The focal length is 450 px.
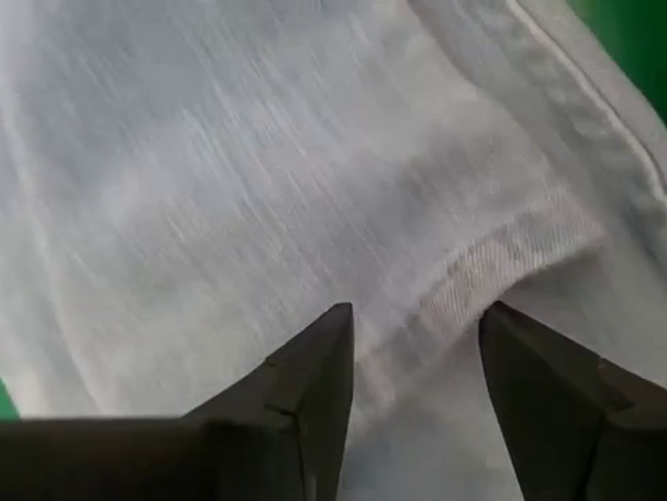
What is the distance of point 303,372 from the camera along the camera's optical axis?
0.069 metres

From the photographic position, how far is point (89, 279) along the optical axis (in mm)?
169

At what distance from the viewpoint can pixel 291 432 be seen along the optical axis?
0.054 metres

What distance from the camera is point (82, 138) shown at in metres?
0.173

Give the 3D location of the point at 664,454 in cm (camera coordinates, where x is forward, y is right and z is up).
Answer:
(4.6, 3.7, -2.3)

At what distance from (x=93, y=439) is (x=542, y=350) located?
2.64 inches

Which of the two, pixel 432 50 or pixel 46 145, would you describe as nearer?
pixel 432 50

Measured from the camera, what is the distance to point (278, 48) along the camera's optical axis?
0.467ft

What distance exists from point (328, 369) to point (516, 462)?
1.84 inches

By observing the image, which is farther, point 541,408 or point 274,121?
point 274,121

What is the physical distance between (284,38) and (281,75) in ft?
0.038

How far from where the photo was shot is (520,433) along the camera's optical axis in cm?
8.3

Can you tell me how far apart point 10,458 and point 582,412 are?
0.218 ft

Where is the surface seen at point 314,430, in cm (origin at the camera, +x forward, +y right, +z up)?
(6.4, -0.3, -2.6)

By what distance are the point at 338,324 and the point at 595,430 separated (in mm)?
47

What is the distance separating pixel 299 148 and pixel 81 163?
88mm

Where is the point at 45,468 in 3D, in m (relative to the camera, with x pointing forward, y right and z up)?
(0.037, -0.022, -0.017)

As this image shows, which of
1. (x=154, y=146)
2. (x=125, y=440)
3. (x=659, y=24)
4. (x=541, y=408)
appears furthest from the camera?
(x=154, y=146)

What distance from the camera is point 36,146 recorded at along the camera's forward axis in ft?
0.583

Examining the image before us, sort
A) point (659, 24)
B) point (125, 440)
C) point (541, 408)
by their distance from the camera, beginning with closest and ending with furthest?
point (125, 440) → point (541, 408) → point (659, 24)

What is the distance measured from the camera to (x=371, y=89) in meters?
0.132

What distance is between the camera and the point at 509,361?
0.284 feet

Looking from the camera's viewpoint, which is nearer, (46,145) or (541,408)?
(541,408)
